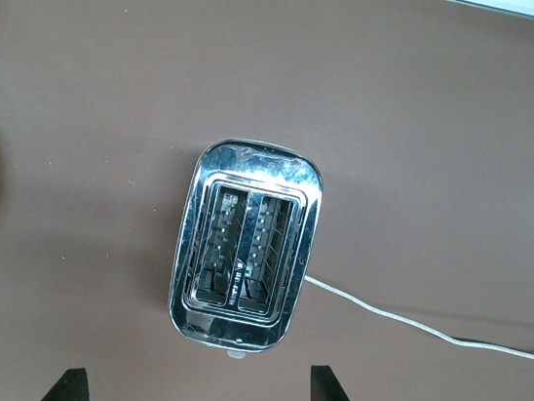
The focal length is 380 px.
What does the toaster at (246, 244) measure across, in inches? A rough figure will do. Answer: 6 inches
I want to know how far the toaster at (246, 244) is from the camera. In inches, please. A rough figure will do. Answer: 17 inches
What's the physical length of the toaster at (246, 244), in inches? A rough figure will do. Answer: 10 inches
